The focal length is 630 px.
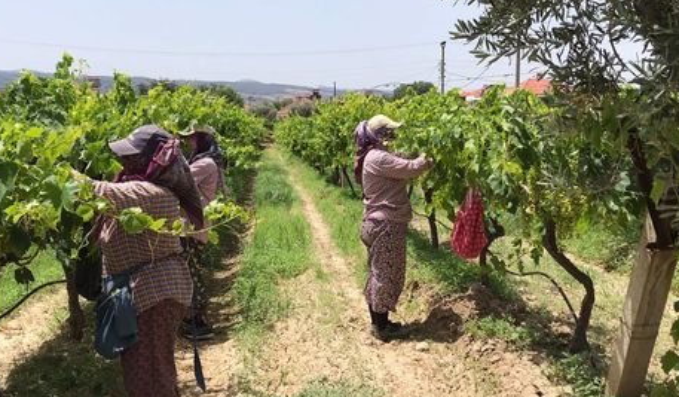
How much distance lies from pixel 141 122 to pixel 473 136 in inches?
123

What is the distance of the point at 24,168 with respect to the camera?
99.1 inches

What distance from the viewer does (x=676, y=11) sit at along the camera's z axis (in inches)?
76.3

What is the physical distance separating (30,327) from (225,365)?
6.90ft

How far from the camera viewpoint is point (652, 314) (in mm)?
3462

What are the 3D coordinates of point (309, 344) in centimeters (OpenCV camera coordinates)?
(-27, 130, 562)

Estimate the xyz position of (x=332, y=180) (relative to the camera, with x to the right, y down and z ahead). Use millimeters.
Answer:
(-241, -554, 19904)

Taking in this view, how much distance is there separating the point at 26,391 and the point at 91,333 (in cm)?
140

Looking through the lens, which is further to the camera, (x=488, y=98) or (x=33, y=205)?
(x=488, y=98)

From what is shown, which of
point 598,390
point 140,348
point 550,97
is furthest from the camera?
point 598,390

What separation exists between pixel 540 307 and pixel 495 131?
2159 mm

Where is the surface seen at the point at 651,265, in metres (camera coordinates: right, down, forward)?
(1.61, 0.35, 3.34)

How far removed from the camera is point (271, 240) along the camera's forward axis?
385 inches

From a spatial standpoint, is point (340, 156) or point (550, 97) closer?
point (550, 97)

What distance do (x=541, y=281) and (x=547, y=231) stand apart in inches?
104

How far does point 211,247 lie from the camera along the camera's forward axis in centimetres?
907

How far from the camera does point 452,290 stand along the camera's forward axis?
6385 millimetres

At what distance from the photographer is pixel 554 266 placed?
8.21 meters

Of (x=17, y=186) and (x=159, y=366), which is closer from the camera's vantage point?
(x=17, y=186)

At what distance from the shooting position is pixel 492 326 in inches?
208

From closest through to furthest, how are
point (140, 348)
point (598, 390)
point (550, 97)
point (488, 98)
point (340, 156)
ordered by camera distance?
point (550, 97) < point (140, 348) < point (598, 390) < point (488, 98) < point (340, 156)

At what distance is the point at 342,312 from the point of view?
650 cm

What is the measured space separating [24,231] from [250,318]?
11.3 feet
